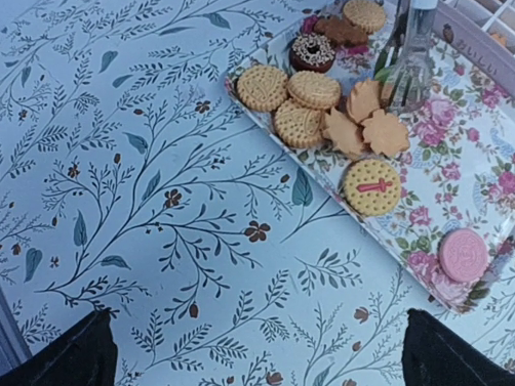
If every pixel's x were replaced by width minus x, which side would the round golden cookie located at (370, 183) land on, left or right?
(A) left (B) right
-> (A)
To centre the round golden cookie in the photo, should the round golden cookie be slid left or right, as seen from the camera?
(A) right (B) left
-> (B)
Pushing it toward the image centre, which direction does the floral tray located at (478, 167) go: right or left?
(A) left (B) right
-> (A)
